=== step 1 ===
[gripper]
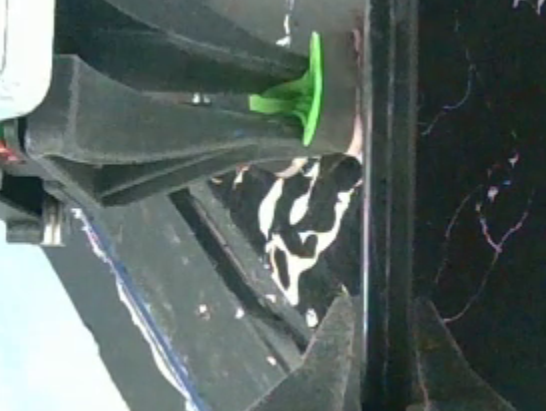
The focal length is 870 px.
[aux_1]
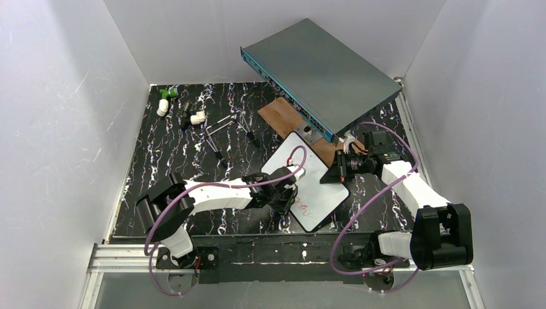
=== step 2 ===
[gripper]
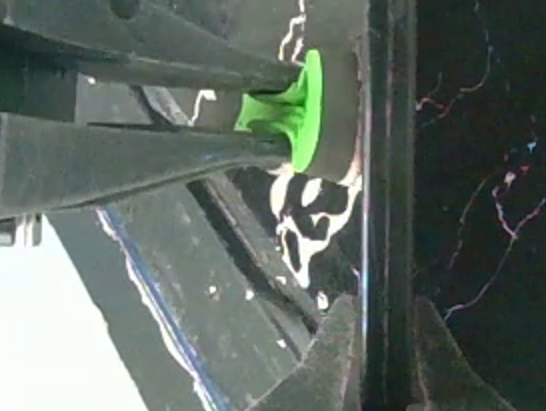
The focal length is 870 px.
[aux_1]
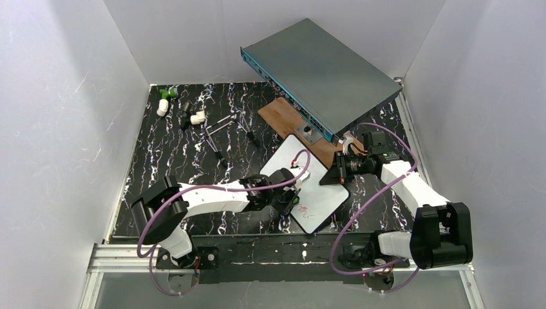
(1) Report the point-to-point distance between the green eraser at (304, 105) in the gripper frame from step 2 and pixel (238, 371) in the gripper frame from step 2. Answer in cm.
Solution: 17.7 centimetres
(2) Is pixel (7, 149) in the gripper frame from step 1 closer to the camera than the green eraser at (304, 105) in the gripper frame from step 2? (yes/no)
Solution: yes
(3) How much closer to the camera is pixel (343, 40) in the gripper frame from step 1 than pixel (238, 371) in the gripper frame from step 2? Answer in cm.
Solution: 12.1 centimetres
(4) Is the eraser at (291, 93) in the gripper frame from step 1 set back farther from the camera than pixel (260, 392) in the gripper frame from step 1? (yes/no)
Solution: no
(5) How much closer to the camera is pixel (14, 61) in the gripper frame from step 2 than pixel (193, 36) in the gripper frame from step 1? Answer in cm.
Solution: 3.3 centimetres
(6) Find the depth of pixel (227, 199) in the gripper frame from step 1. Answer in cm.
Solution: 38.0 centimetres
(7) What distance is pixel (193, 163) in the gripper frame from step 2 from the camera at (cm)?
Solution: 23.7 centimetres
